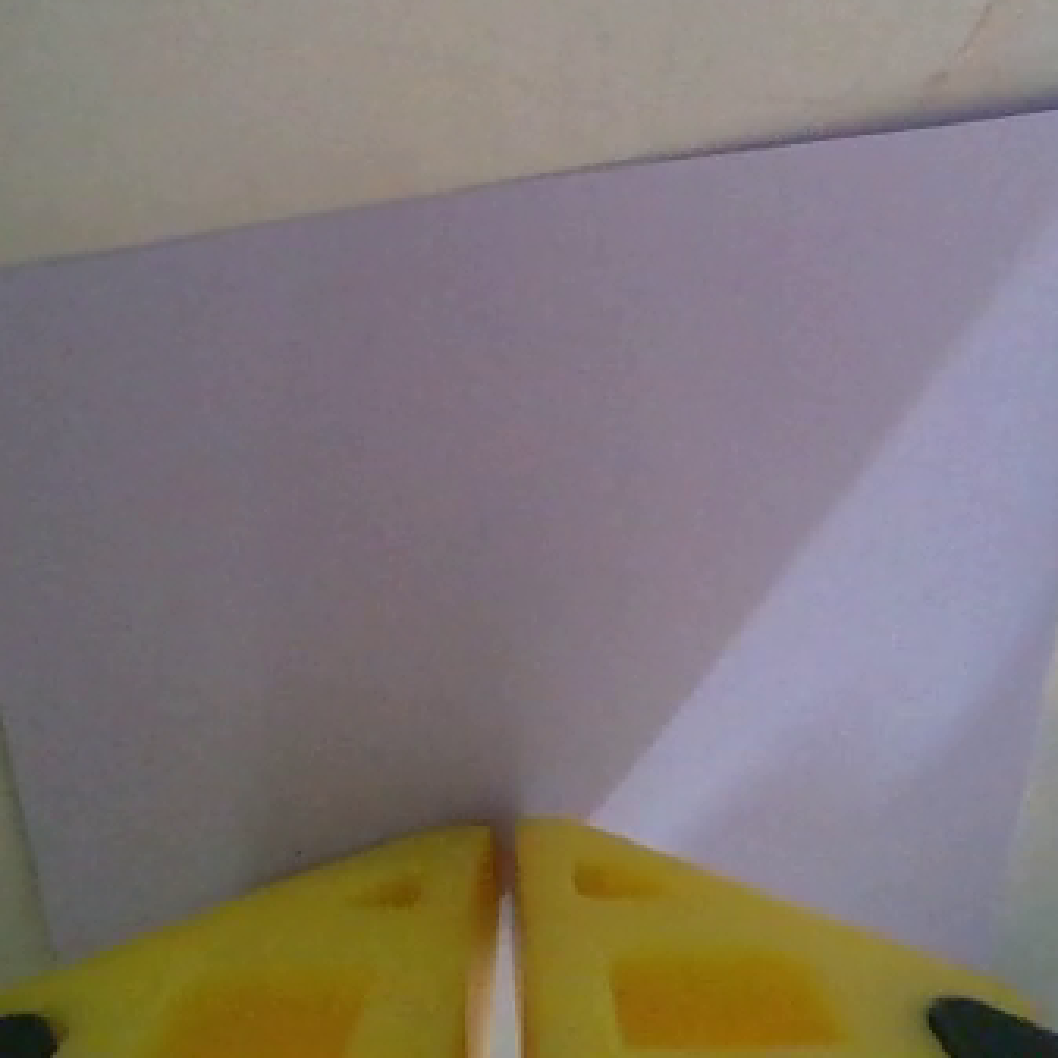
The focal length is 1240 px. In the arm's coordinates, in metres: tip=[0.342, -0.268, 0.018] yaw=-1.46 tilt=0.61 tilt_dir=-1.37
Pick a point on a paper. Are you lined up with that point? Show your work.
Paper: at (642, 500)
Where the gripper would land if lowered straight down: (486, 881)
Error right in the picture ≈ 0.013 m
Error up in the picture ≈ 0.030 m
Picture right, in the arm's axes = (cos(yaw), sin(yaw)) = (cos(-1.46), sin(-1.46)) = (0.111, -0.994)
Picture up, in the arm's axes = (-sin(yaw), cos(yaw)) = (0.994, 0.111)
Move = error right × picture right + error up × picture up = 0.013 × (0.111, -0.994) + 0.030 × (0.994, 0.111) = (0.031, -0.010) m
Target = tip + move = (0.342, -0.268) + (0.031, -0.010) = (0.373, -0.278) m
Distance to move = √(0.031² + (-0.010)²) = 0.033 m
Lined up (within 0.02 m)? 0.033 ≥ 0.02, so no
